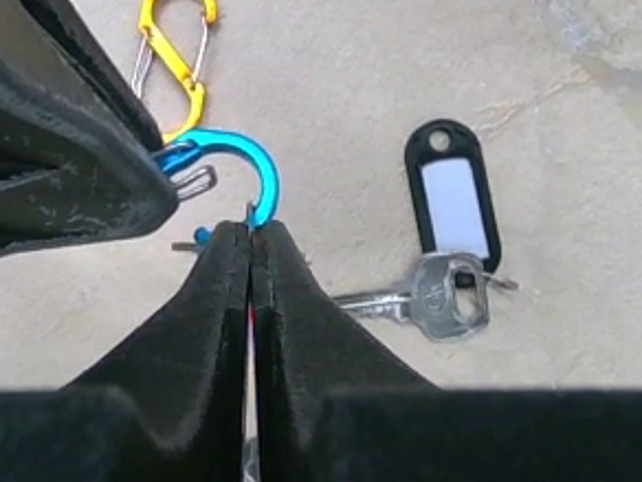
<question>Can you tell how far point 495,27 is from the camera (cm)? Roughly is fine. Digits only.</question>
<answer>26</answer>
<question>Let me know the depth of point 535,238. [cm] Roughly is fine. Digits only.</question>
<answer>25</answer>
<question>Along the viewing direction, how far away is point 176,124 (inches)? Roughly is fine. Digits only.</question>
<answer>10</answer>
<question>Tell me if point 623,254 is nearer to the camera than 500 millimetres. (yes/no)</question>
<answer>Yes.</answer>
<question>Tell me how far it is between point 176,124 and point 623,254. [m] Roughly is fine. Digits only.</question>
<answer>0.13</answer>
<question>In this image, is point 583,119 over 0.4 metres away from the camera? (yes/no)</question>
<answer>No.</answer>
